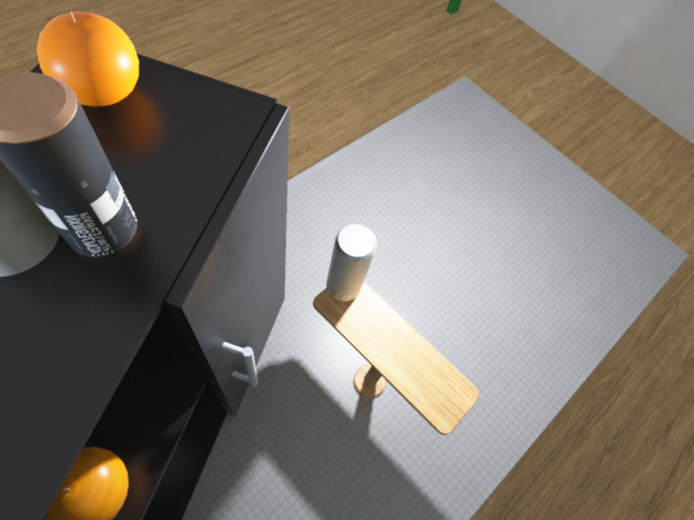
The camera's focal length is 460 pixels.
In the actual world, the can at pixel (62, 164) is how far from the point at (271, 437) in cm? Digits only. 60.9
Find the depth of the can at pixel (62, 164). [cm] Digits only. 26.7
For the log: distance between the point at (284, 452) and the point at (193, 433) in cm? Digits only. 15.1
